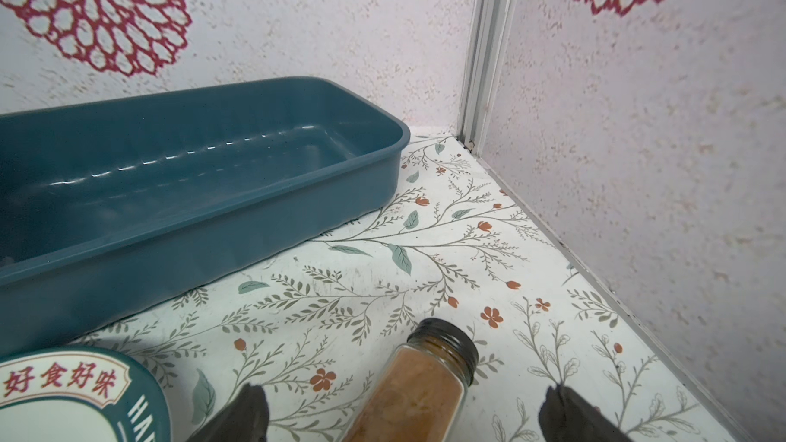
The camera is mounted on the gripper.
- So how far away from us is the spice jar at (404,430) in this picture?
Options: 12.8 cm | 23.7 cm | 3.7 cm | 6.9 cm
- 12.8 cm
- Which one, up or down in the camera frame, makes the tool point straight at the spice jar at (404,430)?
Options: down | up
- down
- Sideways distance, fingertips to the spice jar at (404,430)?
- 0.2 cm left
